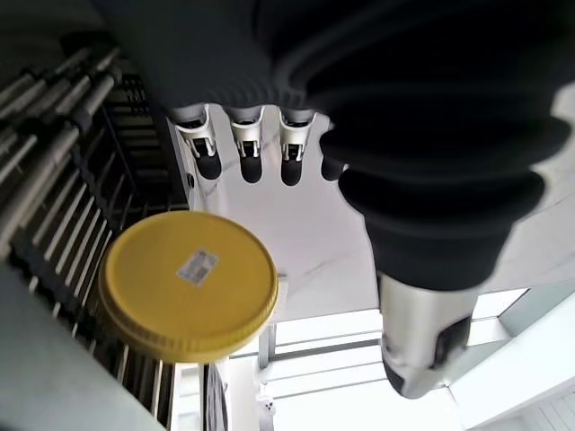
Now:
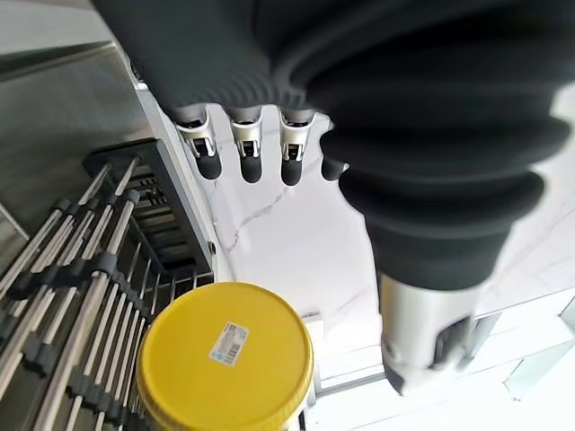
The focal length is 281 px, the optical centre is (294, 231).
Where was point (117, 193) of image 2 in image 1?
[98, 67]
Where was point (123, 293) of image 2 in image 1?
[91, 195]
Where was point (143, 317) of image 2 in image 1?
[110, 229]
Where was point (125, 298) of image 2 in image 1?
[93, 202]
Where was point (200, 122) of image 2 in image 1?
on the gripper
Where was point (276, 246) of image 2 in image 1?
[256, 198]
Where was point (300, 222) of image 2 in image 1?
hidden
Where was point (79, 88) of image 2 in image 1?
out of view
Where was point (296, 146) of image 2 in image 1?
on the gripper
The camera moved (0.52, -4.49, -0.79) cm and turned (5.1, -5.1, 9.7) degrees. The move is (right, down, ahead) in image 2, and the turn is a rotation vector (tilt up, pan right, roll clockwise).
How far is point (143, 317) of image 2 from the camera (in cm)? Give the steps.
In image 1: (110, 229)
Lens distortion: small
Corrected for the turn = (110, 229) rotated by (-5.1, 5.1, -9.7) degrees = (147, 281)
Parallax in y = 281 - 317 = -36 px
Pixels from centre = 281 - 231 = 50 px
Depth = (focal length × move down - pixels from centre × move ahead) / parallax = (281 × (-4.49) - 50 × (-0.79)) / (-36) = (-1261.69 - (-39.5)) / (-36) = -1222.19 / (-36) = 33.9 cm
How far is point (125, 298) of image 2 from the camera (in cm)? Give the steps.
In image 1: (93, 202)
Lens distortion: small
Corrected for the turn = (93, 202) rotated by (-5.1, 5.1, -9.7) degrees = (129, 258)
Parallax in y = 258 - 298 = -40 px
Pixels from centre = 258 - 231 = 27 px
Depth = (focal length × move down - pixels from centre × move ahead) / parallax = (281 × (-4.49) - 27 × (-0.79)) / (-40) = (-1261.69 - (-21.33)) / (-40) = -1240.36 / (-40) = 31.0 cm
